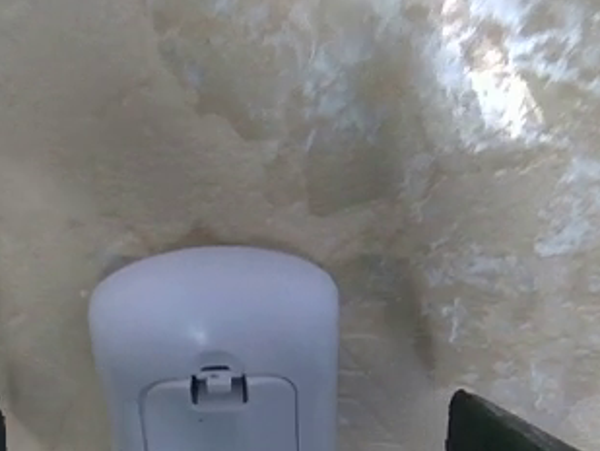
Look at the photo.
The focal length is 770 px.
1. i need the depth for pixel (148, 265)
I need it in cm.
~14cm
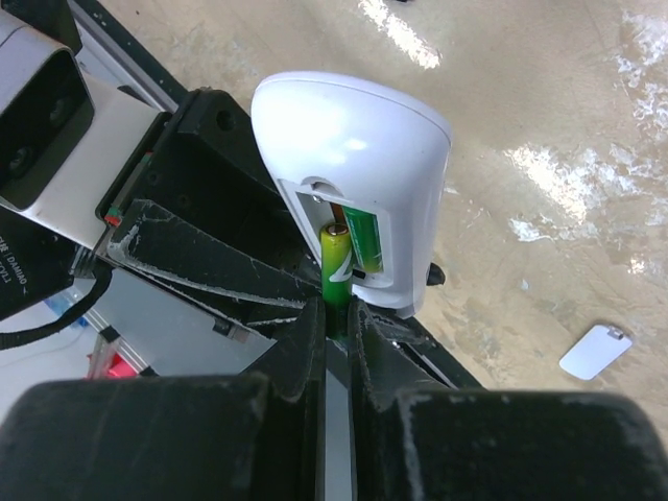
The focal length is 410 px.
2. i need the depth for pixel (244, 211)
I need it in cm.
~18cm
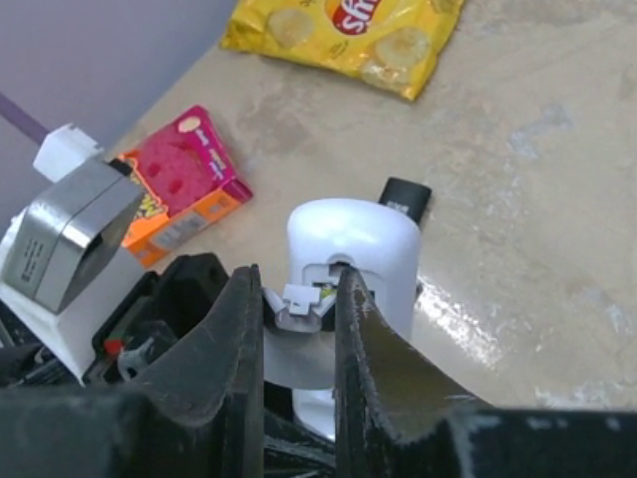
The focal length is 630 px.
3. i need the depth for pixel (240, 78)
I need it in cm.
~65cm
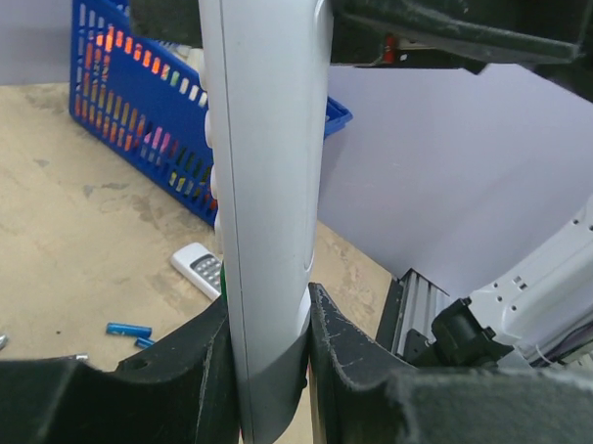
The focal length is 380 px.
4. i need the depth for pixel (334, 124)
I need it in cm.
~60cm
